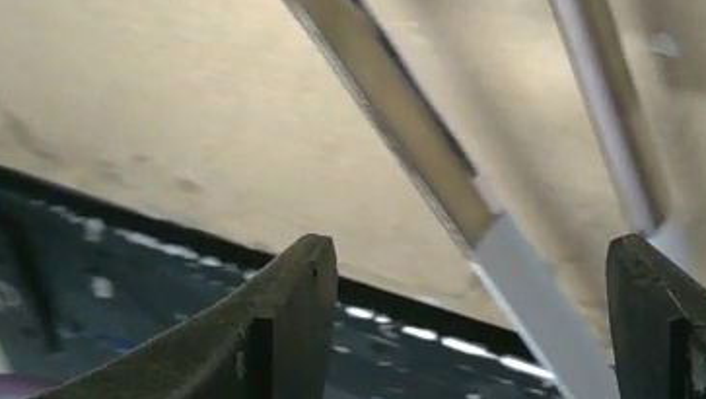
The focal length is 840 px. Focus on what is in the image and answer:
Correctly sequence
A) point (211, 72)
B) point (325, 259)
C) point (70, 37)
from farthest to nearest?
point (70, 37)
point (211, 72)
point (325, 259)

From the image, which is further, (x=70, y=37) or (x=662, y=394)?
(x=70, y=37)

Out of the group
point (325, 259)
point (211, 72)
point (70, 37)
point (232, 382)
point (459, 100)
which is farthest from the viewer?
point (70, 37)

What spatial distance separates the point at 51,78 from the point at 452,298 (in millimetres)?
145

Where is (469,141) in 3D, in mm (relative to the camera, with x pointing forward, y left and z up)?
(205, -29, 14)

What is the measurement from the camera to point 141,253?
30.6 centimetres

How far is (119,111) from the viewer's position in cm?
27.3

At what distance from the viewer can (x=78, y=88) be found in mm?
276

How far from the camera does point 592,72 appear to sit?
0.161 m

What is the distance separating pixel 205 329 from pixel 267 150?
144 millimetres

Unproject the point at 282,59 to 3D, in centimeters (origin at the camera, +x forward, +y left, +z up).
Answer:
(22.2, 1.7, 3.6)

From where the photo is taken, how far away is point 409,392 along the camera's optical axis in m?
0.272

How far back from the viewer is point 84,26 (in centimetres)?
25.7

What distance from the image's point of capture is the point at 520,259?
196 mm

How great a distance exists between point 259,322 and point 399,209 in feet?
0.428

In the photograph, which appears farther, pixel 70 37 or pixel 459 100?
pixel 70 37

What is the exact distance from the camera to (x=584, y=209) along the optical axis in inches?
7.79

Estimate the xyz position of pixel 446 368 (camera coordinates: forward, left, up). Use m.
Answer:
(0.255, -0.029, -0.051)

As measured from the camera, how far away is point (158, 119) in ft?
0.867

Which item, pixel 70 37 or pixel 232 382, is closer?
pixel 232 382

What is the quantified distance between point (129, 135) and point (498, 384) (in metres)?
0.138

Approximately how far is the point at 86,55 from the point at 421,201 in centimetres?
11.4

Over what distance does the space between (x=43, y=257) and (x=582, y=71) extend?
24.8 centimetres
